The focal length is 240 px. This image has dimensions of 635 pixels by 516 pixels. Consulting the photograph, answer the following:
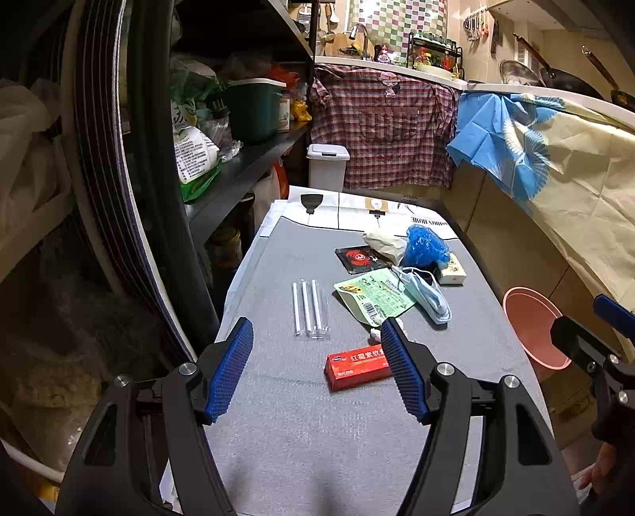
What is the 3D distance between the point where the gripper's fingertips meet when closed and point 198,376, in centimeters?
7.4

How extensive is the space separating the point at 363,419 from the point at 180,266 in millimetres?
250

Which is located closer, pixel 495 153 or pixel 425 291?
pixel 425 291

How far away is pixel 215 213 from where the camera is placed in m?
0.284

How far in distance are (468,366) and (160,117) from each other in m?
0.442

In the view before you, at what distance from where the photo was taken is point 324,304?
0.351 m

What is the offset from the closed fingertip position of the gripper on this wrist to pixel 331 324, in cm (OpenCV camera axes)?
(1.8, 5.5, 19.4)

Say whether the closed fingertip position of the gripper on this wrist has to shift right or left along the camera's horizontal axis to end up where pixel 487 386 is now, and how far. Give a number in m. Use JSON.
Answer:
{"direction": "right", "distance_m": 0.063}

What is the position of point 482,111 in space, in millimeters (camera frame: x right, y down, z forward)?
(692, -615, 713)

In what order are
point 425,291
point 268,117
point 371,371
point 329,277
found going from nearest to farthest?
point 371,371 → point 425,291 → point 329,277 → point 268,117

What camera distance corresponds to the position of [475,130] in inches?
30.11

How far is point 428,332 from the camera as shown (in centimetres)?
31.9

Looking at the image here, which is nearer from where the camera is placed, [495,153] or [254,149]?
[254,149]

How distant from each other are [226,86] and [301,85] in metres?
0.867

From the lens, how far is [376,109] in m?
1.056

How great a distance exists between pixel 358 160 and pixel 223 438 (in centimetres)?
128.9

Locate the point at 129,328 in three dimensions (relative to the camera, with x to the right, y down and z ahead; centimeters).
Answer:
(-22.2, 8.4, 21.6)

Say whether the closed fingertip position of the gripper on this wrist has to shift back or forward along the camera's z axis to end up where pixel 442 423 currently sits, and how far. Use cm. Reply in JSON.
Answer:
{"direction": "back", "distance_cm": 8.1}

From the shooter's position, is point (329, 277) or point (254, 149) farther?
point (254, 149)

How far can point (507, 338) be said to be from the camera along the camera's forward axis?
29.0 centimetres

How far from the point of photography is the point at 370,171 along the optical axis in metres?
1.247

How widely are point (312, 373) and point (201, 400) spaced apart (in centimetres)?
22.2

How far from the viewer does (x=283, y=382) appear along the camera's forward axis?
250mm

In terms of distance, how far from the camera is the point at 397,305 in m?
0.358

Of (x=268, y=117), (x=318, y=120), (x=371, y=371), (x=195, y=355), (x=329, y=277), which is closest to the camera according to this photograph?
(x=371, y=371)

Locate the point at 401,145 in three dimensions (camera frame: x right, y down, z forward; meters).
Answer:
(0.447, -0.600, 1.154)

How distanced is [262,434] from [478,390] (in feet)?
0.715
